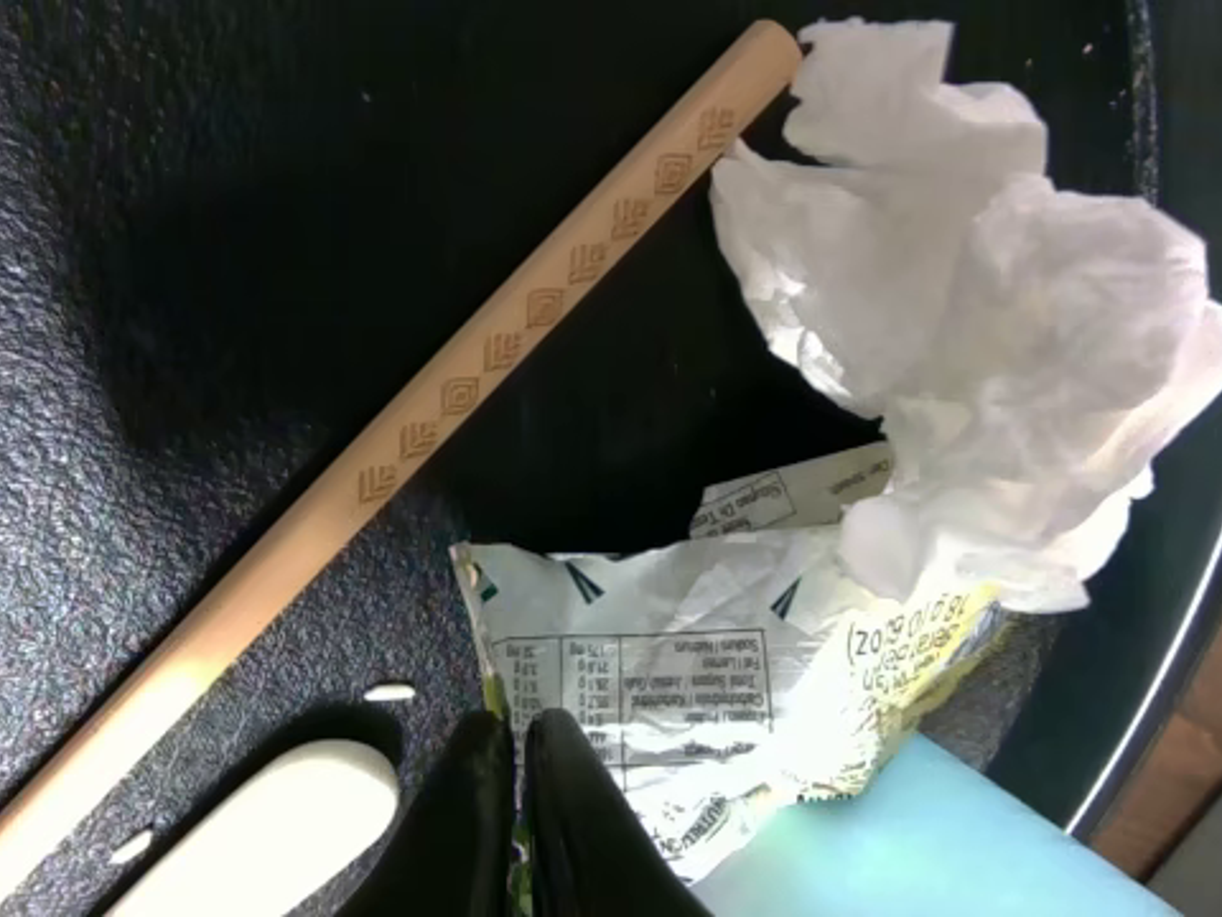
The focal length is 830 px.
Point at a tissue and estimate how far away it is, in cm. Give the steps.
Location: (978, 301)
Endpoints: (730, 156), (1132, 497)
Span in pixels = sqrt((1132 - 730)**2 + (497 - 156)**2) = 527 px
True span ~ 5.5 cm
Depth = focal length * true span / span in pixels = 830 * 5.5 / 527 = 8.7 cm
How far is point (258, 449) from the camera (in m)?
0.098
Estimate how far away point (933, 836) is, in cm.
11.6
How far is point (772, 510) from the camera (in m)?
0.105
